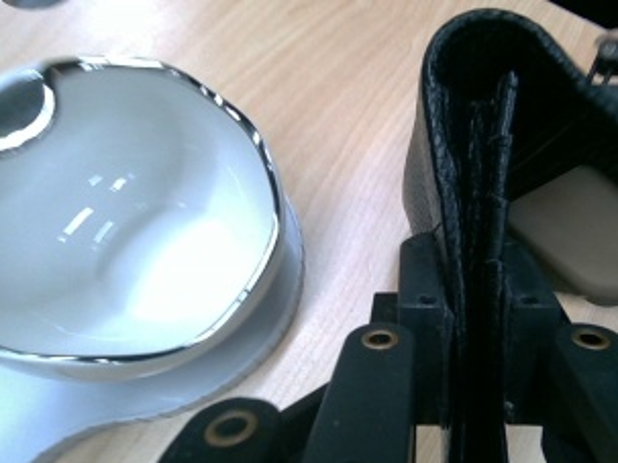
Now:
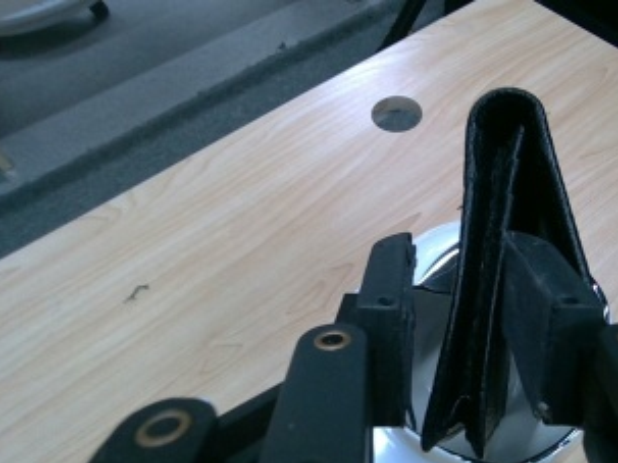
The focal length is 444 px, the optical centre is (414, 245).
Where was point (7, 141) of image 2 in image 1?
out of view
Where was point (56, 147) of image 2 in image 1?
out of view
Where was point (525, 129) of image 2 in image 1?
moved
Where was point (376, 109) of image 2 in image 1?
out of view
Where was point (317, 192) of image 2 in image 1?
out of view
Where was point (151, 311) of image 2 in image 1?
out of view
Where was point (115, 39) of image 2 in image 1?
out of view
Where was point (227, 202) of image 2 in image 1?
out of view
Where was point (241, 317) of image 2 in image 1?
out of view
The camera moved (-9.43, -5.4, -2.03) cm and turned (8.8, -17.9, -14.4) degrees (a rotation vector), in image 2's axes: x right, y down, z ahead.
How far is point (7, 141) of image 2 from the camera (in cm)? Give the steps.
In image 1: out of view, so can't triangulate
Depth ≈ 121.0 cm
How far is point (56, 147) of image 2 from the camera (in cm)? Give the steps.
In image 1: out of view, so can't triangulate
Depth ≈ 120.1 cm
